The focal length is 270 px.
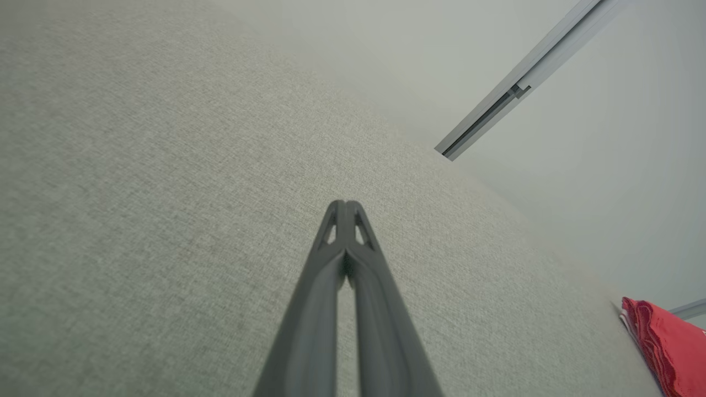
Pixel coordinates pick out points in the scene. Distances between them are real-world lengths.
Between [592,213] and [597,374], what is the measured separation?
27.20 inches

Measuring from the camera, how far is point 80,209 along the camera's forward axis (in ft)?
0.421

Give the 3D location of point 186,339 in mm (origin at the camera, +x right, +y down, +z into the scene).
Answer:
(-76, 70, 119)

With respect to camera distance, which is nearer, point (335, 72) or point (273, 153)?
point (273, 153)

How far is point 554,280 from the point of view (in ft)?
1.097

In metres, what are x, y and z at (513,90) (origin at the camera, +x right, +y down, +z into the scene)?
(0.388, -0.232, 0.642)

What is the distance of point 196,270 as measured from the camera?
138 millimetres

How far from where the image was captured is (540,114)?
0.650 m

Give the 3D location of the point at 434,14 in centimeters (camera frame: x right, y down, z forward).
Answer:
(17.5, -36.9, 57.0)

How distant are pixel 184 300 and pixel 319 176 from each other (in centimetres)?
13.1

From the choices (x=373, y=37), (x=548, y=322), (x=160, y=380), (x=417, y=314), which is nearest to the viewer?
(x=160, y=380)

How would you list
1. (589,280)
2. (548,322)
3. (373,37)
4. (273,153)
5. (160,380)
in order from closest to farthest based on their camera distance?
(160,380)
(273,153)
(548,322)
(589,280)
(373,37)

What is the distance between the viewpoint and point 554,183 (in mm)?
742

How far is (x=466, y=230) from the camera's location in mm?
298

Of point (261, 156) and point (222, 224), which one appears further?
point (261, 156)

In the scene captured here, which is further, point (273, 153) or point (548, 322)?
point (548, 322)

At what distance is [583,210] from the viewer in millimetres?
769

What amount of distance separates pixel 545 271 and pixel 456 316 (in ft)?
0.688

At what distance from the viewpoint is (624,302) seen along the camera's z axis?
40.3 cm

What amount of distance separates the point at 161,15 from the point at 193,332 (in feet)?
1.089

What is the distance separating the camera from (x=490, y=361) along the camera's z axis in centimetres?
19.7

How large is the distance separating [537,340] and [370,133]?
0.274 metres

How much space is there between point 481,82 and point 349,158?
1.721 feet
